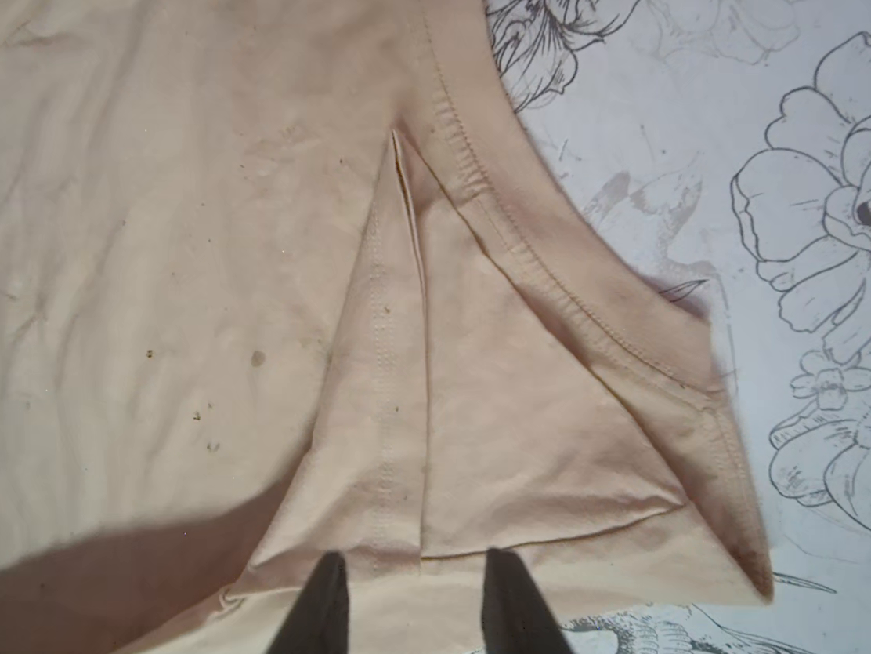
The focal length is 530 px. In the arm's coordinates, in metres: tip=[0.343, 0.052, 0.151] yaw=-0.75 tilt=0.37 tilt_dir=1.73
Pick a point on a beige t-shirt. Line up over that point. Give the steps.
Beige t-shirt: pixel (200, 307)
Where the gripper would land: (521, 332)
Error right in the image: about -0.162 m
Error up in the image: about -0.003 m
Image right, in the arm's axes = (cos(yaw), sin(yaw)) = (cos(-0.75), sin(-0.75)) = (0.732, -0.682)
Image up, in the arm's axes = (-sin(yaw), cos(yaw)) = (0.682, 0.732)
Move = error right * image right + error up * image up = -0.162 * (0.732, -0.682) + (-0.003) * (0.682, 0.732) = (-0.121, 0.108) m
New position = tip + move = (0.343, 0.052) + (-0.121, 0.108) = (0.222, 0.160) m
Distance to move = sqrt((-0.121)^2 + 0.108^2) = 0.162 m
Already lined up (within 0.02 m)? 0.162 >= 0.02, so no
